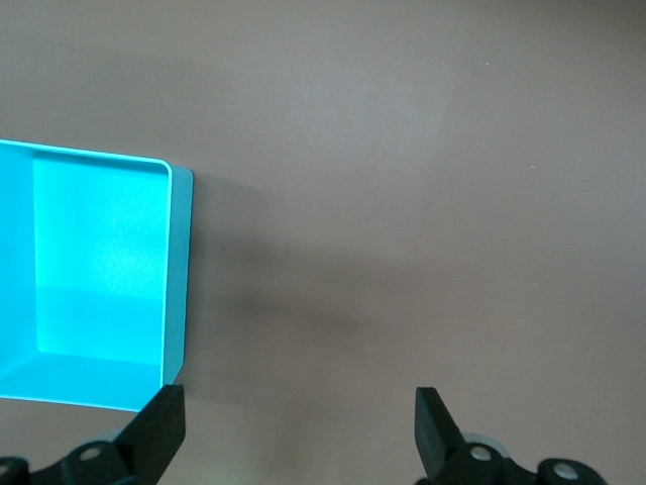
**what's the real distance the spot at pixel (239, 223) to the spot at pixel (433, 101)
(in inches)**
approx 12.4 inches

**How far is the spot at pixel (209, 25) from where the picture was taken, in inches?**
19.9 inches or so.

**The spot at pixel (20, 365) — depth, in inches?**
21.8 inches from the camera.

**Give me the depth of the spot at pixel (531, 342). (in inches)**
The depth is 23.2 inches.

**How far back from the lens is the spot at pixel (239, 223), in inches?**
Depth: 21.9 inches.

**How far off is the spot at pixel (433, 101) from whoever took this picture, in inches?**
It's roughly 20.6 inches from the lens.

